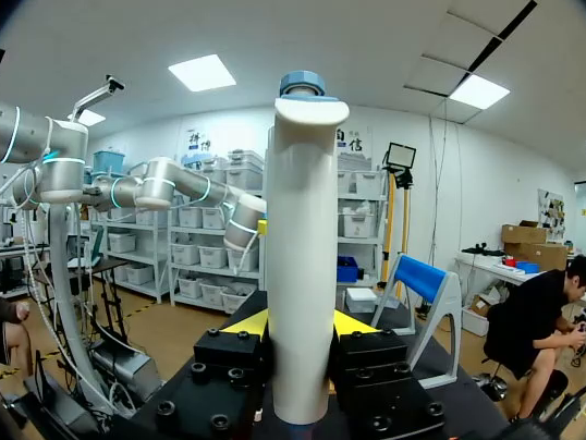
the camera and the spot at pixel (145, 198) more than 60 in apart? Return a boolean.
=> False
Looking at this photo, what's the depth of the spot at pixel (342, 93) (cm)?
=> Approximately 240.8 cm
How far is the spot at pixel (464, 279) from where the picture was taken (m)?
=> Approximately 2.373 m
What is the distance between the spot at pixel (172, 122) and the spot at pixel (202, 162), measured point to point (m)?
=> Approximately 1.389 m
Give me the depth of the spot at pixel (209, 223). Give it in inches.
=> Approximately 94.3 in
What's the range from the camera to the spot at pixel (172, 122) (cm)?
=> Approximately 301.1 cm
